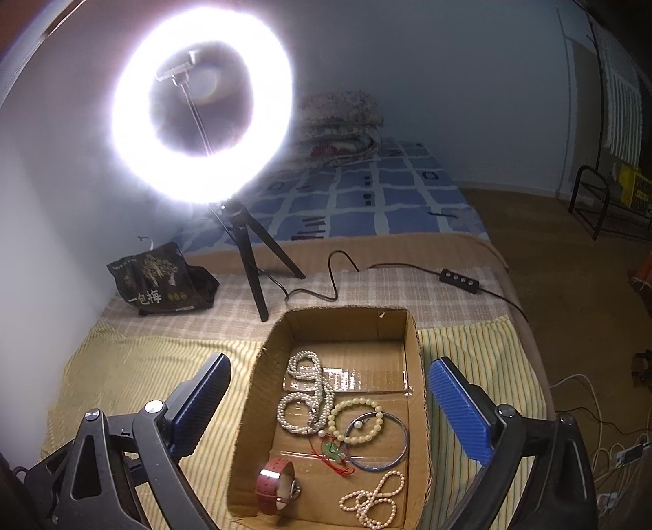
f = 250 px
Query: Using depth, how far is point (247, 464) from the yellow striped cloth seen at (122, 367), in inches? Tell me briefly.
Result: Around 14.5 inches, point to point.
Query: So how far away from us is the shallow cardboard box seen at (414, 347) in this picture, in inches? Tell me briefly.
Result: Maybe 10.3 inches.
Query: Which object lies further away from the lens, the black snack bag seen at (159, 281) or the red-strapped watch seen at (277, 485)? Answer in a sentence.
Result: The black snack bag is deeper.
